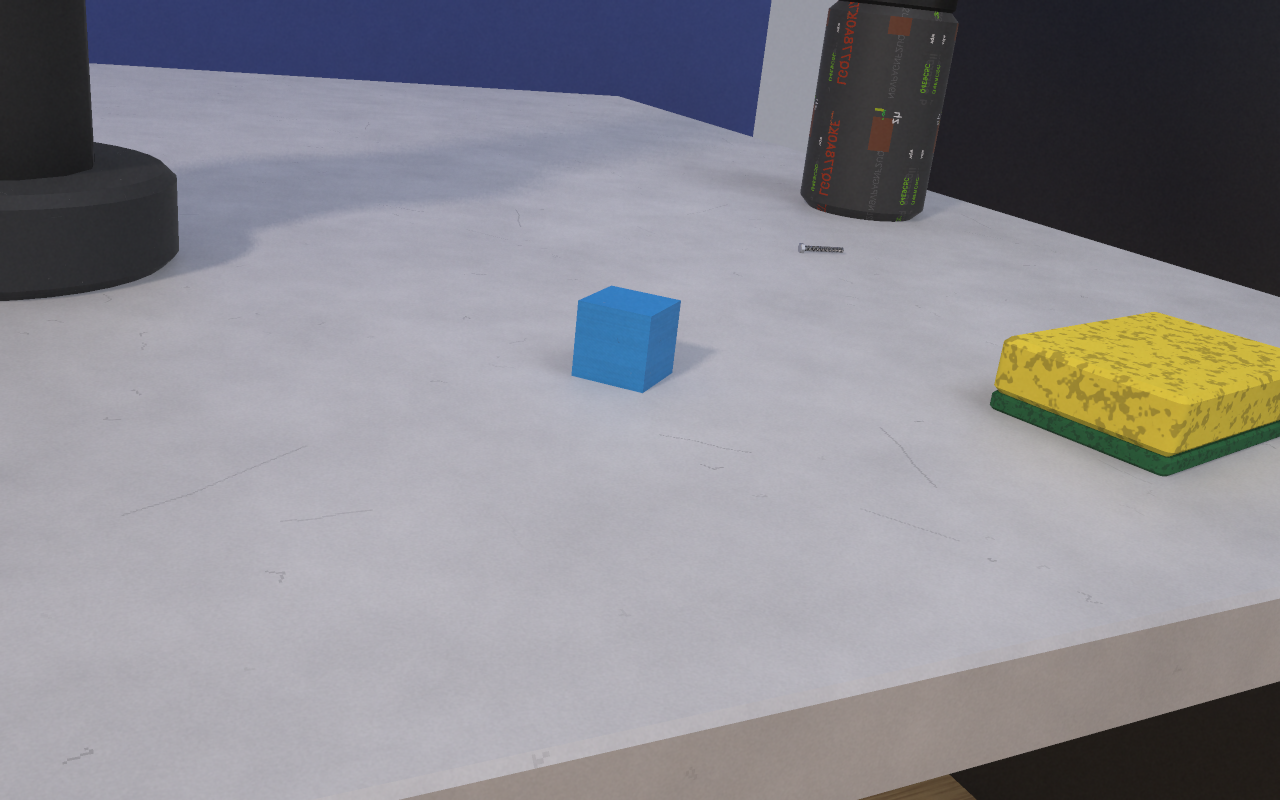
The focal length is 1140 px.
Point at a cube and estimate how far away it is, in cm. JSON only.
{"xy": [625, 338], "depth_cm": 35.5}
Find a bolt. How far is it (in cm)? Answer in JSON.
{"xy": [819, 248], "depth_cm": 58.6}
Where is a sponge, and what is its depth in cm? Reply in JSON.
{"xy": [1144, 389], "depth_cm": 33.7}
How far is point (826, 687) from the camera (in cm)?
21.4
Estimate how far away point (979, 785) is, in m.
1.277
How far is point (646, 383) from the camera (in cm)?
35.9
